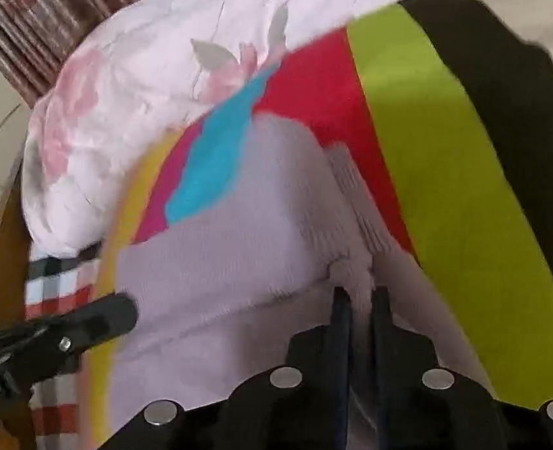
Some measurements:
**Please tell me the depth of the pants at (x=226, y=240) as seen from the camera.
[a] 81.9 centimeters
[b] 18.6 centimeters
[c] 39.0 centimeters**
b

**Please tell me the depth of the spot at pixel (x=327, y=203) as seen from the camera.
[a] 69.6 centimeters
[b] 33.3 centimeters
[c] 145.3 centimeters
[d] 16.0 centimeters**
d

**Please tell me the depth of the spot at pixel (x=341, y=390) as seen from the camera.
[a] 12.8 centimeters
[b] 8.3 centimeters**
b

**Please tell me the depth of the spot at pixel (x=269, y=255) as seen from the camera.
[a] 68.2 centimeters
[b] 16.5 centimeters
[c] 33.5 centimeters
[d] 8.1 centimeters**
b

**Please tell me the depth of the spot at pixel (x=180, y=280) as seen from the camera.
[a] 19.2 centimeters
[b] 57.5 centimeters
[c] 11.1 centimeters
[d] 33.2 centimeters**
a

**Please tell me the depth of the spot at pixel (x=59, y=233) as seen from the camera.
[a] 89.4 centimeters
[b] 55.5 centimeters
[c] 34.5 centimeters**
b

**Say the depth of the spot at pixel (x=128, y=8).
[a] 69.1 centimeters
[b] 120.9 centimeters
[c] 39.5 centimeters
[d] 22.6 centimeters**
a

**The pants at (x=226, y=240) from the spot at pixel (x=341, y=390), distance?
[a] 2.9 centimeters
[b] 11.3 centimeters
[c] 5.7 centimeters**
b

